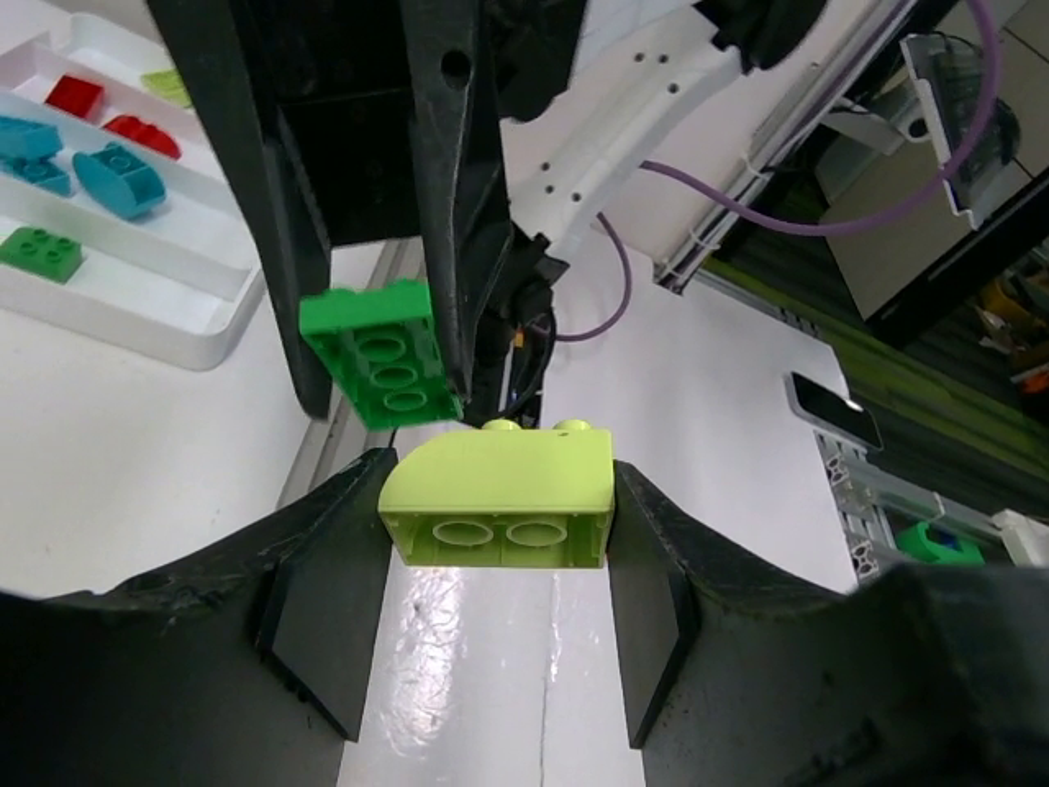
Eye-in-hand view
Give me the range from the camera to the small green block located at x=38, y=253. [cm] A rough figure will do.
45 cm
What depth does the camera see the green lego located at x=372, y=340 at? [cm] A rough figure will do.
17 cm
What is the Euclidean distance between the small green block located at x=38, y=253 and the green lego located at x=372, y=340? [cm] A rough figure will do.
43 cm
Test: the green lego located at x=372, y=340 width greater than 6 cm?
no
